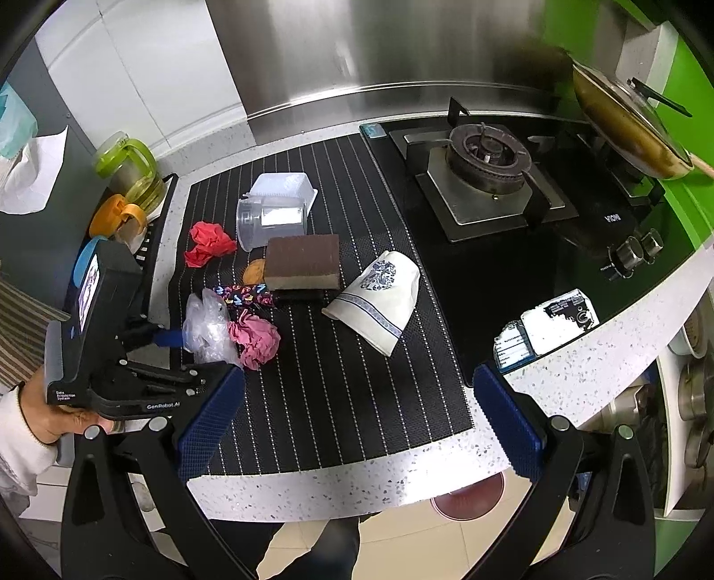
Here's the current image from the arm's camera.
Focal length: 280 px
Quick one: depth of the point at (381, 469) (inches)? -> about 7.9in
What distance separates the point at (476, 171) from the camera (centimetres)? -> about 29.0cm
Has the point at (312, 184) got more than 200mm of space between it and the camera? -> yes
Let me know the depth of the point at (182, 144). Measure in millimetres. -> about 363mm
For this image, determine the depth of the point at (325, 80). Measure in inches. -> about 13.5in
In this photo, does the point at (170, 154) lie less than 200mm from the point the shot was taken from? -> no
